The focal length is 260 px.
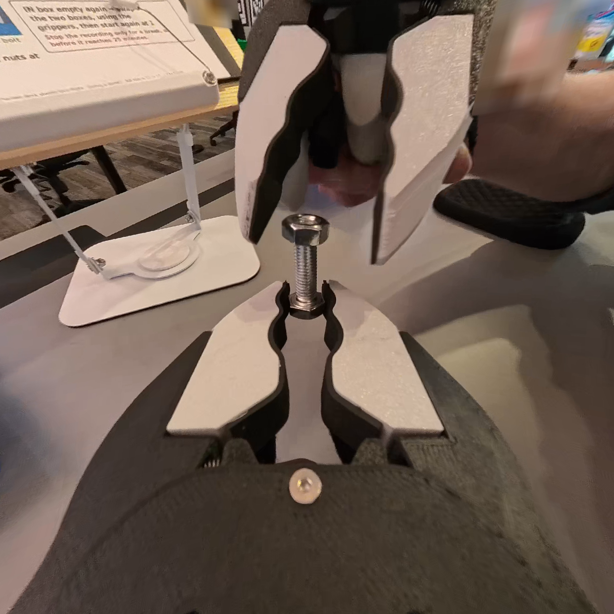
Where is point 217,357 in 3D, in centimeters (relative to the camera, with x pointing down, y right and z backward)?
(1.6, -2.9, -8.2)

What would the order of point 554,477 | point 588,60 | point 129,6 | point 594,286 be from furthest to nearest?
point 588,60, point 594,286, point 129,6, point 554,477

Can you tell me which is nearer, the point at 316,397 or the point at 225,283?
the point at 316,397

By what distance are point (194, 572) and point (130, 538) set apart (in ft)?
0.041

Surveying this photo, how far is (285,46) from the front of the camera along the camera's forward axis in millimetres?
105

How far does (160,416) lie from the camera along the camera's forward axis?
0.065 meters

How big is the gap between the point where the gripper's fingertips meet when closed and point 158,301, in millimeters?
224

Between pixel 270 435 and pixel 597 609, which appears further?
pixel 597 609

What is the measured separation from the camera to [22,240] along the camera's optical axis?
0.397 metres

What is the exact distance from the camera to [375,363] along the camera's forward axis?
8.0 cm

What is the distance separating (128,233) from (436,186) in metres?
0.453

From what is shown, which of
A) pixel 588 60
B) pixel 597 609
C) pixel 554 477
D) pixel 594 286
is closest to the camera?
pixel 597 609

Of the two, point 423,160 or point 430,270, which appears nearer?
point 423,160

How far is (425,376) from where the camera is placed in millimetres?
76

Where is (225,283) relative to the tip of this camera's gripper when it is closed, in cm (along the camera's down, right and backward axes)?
(-1.7, -9.6, -16.4)

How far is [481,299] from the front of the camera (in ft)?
0.913

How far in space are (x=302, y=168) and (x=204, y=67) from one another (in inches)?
8.63

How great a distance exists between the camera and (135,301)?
0.292 m

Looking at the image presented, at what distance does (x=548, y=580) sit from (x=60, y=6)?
396mm

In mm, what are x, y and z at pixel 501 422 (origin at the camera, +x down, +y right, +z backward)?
(87, 146, -194)

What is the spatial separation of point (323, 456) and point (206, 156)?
330.2 cm

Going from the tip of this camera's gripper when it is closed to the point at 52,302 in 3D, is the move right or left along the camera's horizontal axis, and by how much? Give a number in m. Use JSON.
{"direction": "left", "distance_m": 0.298}

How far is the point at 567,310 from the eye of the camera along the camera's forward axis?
10.32 inches

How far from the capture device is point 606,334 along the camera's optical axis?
242 millimetres

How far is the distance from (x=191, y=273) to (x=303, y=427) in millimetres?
231

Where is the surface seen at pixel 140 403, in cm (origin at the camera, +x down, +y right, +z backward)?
(2.6, -4.4, -6.8)

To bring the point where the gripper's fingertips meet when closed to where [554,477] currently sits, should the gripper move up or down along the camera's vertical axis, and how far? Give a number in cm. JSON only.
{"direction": "down", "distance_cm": 12.3}
